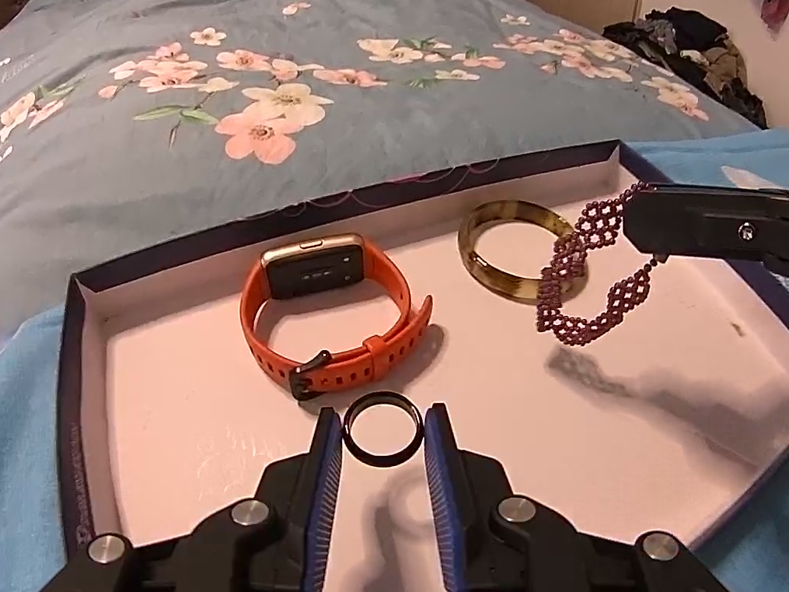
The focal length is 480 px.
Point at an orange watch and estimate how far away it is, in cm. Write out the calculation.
Pixel: (320, 265)
Opposite edges: (268, 375), (384, 253)
Span in the image = sqrt((384 - 268)**2 + (375 - 253)**2) = 168 px
True span ~ 6.7 cm
Distance = focal length * true span / span in the image = 480 * 6.7 / 168 = 19.1 cm
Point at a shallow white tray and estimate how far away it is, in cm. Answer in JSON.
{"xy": [661, 423], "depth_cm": 16.1}
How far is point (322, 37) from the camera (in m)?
0.73
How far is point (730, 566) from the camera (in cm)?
11.8
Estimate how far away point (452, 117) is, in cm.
45.5
